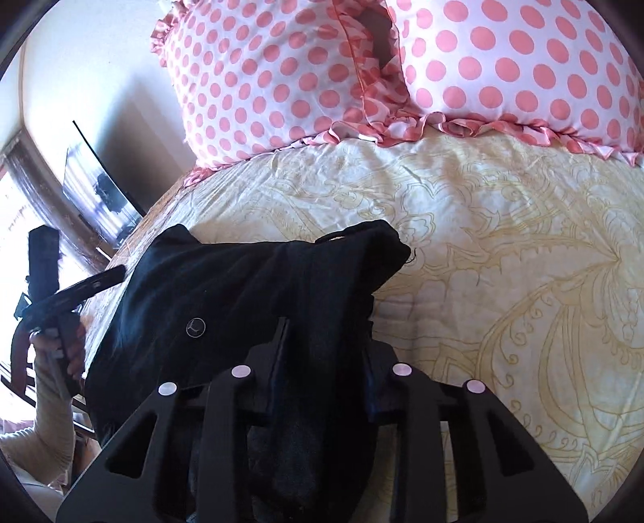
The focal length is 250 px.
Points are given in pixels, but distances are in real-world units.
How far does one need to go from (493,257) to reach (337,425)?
0.414ft

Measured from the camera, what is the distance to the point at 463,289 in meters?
0.122

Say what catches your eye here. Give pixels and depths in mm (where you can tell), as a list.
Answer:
- dark screen (97,189)
- small round button (196,327): 139 mm
- pants (242,290): 148 mm

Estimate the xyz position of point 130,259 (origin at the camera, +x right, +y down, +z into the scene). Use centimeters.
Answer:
(-39.3, -0.5, 40.0)

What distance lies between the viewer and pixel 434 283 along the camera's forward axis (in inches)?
5.22

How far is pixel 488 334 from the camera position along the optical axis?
0.331 feet

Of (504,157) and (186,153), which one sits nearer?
(504,157)

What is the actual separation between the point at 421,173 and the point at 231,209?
9.10 inches

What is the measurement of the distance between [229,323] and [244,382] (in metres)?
0.071

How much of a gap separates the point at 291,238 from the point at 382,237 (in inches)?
4.20

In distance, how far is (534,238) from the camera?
0.385 ft

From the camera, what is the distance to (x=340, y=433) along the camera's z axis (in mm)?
78

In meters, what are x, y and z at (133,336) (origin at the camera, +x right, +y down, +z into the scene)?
(-0.160, 0.064, 0.160)

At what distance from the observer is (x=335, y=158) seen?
275 millimetres

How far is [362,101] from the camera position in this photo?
0.904 ft

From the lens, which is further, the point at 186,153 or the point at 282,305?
the point at 186,153

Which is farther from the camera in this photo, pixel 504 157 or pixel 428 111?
pixel 428 111

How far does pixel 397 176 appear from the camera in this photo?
0.689 ft
